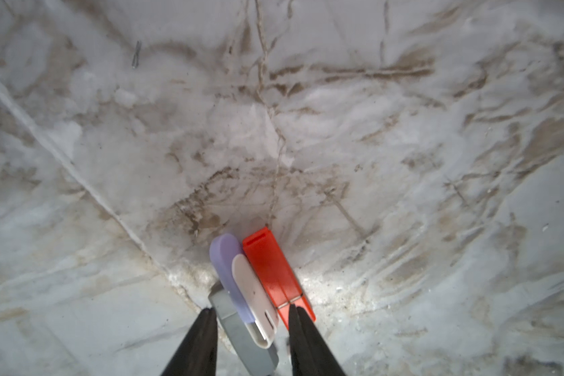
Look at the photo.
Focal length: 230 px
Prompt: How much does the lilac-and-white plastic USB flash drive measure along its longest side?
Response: It's about 5.5 centimetres long.

